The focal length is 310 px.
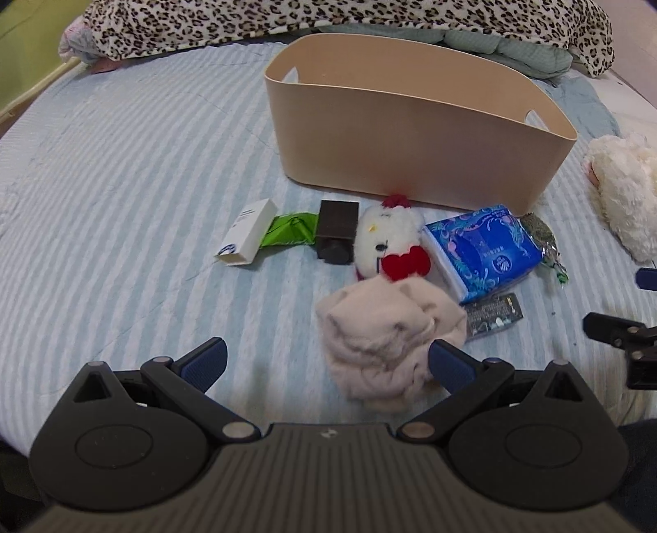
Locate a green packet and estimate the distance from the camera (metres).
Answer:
[289, 231], 0.248 metres

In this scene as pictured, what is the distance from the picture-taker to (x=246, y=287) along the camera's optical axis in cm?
23.7

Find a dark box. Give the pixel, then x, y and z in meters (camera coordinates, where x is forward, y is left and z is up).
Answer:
[337,238], at (0.230, -0.007, 0.022)

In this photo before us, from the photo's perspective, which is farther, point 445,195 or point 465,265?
point 445,195

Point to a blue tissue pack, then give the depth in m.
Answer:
(483, 250), 0.216 m

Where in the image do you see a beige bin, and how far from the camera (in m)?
(410, 151), 0.236 m

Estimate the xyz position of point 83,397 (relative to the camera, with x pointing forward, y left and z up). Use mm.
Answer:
(64, 74, -39)

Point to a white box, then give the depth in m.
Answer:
(246, 235), 0.232 m

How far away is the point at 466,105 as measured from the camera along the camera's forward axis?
350mm

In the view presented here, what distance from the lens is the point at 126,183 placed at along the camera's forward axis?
11.76 inches

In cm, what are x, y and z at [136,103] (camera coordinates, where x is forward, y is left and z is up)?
(41.4, 34.5, 29.5)

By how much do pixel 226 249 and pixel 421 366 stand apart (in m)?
0.170

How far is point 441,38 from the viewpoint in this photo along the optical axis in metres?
0.583

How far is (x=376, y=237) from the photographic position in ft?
0.701

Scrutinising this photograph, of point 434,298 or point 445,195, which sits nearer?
point 434,298

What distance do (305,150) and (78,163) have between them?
0.368 metres

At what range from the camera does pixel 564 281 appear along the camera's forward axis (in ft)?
0.681

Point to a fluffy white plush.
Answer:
[624, 192]

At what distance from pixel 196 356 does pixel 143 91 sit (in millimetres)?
590

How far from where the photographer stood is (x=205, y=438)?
5.5 cm

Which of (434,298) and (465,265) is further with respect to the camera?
(465,265)

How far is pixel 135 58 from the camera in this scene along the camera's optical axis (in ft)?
1.773

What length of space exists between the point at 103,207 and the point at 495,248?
0.401 meters
